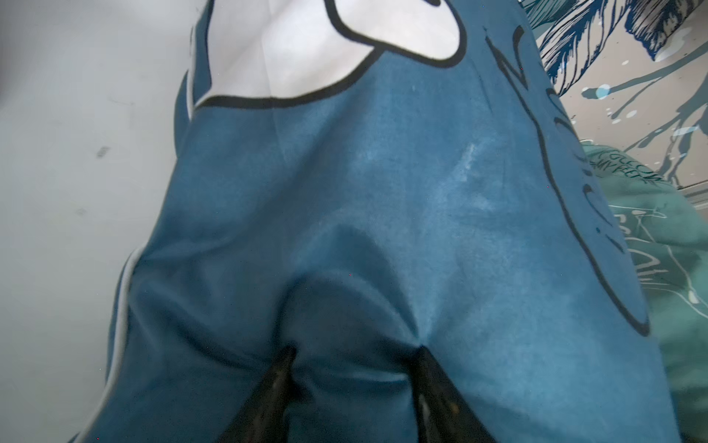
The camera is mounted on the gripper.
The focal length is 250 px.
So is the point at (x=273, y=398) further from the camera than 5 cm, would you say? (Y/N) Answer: Y
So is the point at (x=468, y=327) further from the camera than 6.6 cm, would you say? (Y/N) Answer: Y
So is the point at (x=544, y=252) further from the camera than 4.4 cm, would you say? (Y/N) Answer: Y
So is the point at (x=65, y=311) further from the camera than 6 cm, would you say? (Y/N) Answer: Y
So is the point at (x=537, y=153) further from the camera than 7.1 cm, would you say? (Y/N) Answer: Y
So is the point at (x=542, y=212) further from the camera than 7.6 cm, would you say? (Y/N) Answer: Y
